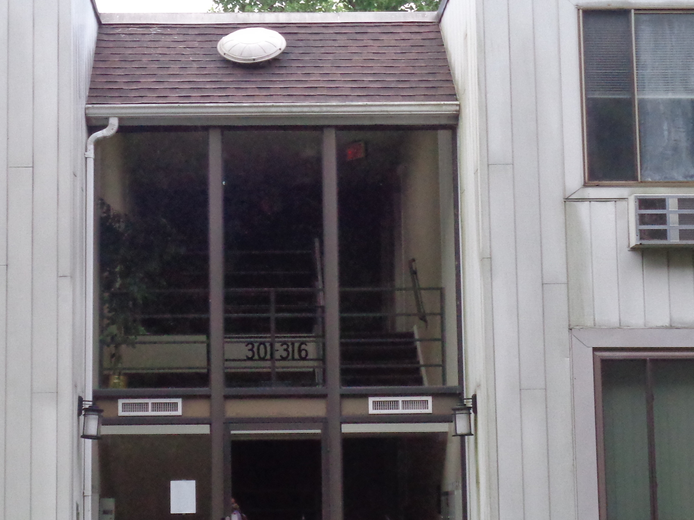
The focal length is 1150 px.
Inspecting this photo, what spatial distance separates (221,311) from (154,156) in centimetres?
397

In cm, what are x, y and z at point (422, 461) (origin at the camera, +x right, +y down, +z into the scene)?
(76, 205, 1179)

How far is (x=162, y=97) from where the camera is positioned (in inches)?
418

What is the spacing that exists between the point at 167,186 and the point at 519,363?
224 inches

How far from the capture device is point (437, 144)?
1217cm

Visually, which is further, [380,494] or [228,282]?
[228,282]

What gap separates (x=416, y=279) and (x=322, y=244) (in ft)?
4.52

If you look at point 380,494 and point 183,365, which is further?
point 183,365

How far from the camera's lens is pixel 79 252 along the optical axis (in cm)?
1002

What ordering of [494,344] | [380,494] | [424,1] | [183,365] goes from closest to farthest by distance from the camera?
[494,344], [380,494], [183,365], [424,1]

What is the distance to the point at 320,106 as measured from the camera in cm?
1065

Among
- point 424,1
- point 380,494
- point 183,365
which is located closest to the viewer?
point 380,494

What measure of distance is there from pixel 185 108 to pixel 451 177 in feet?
8.62

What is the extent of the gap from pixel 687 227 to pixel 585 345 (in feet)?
4.20

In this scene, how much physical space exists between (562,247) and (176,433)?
3.80 metres

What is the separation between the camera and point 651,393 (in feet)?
32.4

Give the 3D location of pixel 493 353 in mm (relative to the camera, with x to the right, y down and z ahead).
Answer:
(1231, 786, 9828)

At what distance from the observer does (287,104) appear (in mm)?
10616

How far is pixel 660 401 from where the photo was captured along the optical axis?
9.89 meters

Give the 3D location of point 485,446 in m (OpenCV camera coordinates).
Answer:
(1.16, 1.58, 9.83)

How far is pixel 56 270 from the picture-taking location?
950 cm

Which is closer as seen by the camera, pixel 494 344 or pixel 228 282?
pixel 494 344

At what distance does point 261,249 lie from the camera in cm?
1535
